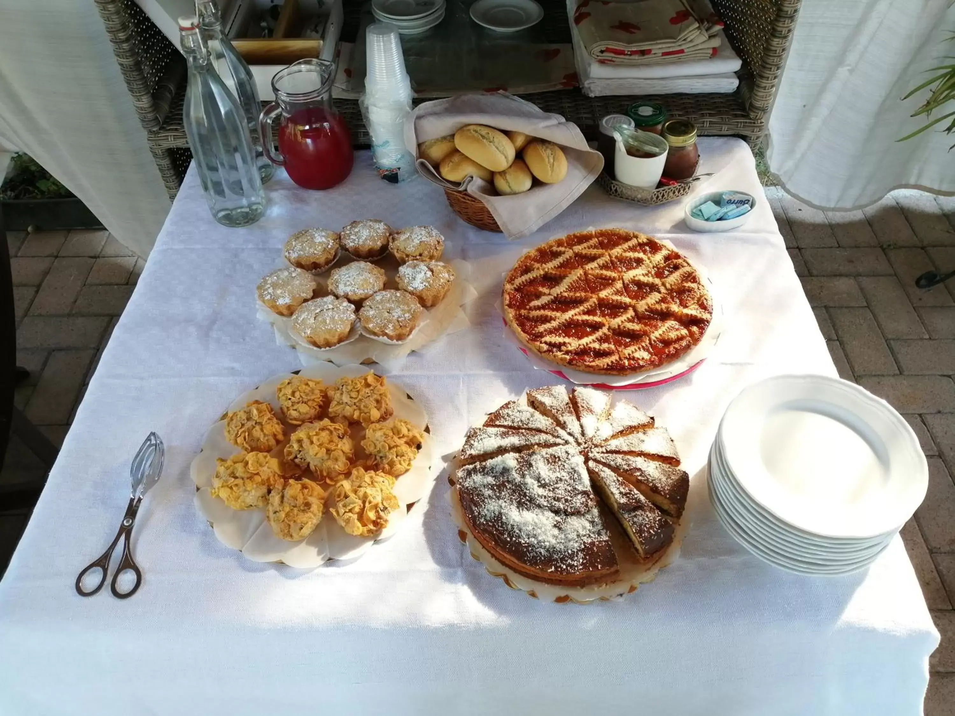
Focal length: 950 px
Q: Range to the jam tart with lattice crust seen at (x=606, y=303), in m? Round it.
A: The camera sees the jam tart with lattice crust seen at (x=606, y=303) at a depth of 1.33 metres.
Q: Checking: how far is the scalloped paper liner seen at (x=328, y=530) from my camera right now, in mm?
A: Seen from the camera, the scalloped paper liner seen at (x=328, y=530) lies at a depth of 1082 millimetres.
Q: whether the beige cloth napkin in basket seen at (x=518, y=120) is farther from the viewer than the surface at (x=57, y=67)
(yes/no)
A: No.
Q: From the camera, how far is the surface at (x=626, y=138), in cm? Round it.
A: Looking through the camera, the surface at (x=626, y=138) is about 146 centimetres away.
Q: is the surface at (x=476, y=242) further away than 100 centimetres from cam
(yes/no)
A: Yes.
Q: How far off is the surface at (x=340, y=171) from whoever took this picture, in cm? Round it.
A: The surface at (x=340, y=171) has a depth from the camera of 156 centimetres.
